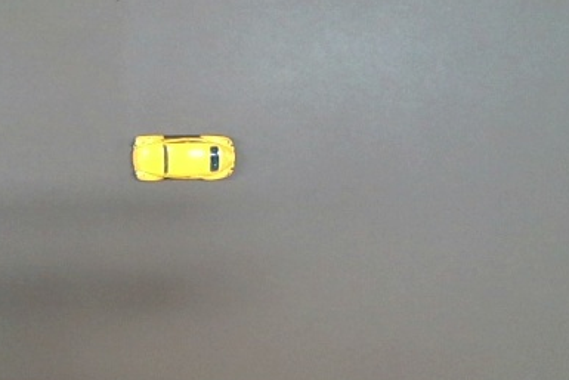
[request] Could a parallel gripper set to 84 mm close around the yellow beetle car seen at (158, 155)?
[reply] yes
